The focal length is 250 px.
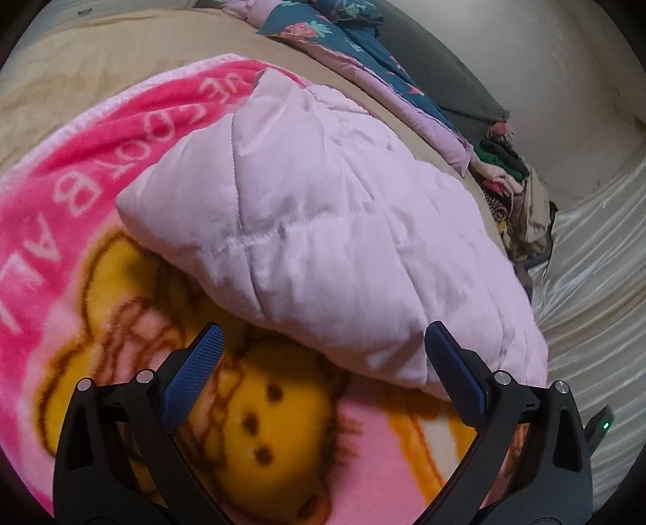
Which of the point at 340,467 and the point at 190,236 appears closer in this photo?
the point at 190,236

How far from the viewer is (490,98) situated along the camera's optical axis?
53.10 inches

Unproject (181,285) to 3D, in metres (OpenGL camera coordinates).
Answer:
(-0.090, -0.018, -0.141)

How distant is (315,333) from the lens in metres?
0.10

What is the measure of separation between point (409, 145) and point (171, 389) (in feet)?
2.86

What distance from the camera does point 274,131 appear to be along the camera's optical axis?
0.10 metres

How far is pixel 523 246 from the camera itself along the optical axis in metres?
1.45

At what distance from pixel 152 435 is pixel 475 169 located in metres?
1.94

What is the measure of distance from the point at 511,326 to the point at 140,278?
0.889ft

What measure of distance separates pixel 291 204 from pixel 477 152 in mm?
1974

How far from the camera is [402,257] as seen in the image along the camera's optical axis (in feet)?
0.39

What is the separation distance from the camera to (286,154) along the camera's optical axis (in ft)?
0.32

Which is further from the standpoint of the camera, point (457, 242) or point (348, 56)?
point (348, 56)

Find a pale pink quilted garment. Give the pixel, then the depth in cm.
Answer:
[323,225], 10.3 cm

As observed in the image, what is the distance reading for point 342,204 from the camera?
0.364 feet

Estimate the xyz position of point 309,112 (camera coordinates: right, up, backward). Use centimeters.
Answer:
(-0.7, 7.9, -12.1)

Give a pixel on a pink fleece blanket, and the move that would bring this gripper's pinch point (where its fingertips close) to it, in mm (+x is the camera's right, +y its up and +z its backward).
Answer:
(250,423), offset (-43, -67, 8)

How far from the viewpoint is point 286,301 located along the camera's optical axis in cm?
9.7

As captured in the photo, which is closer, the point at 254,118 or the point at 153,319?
the point at 254,118
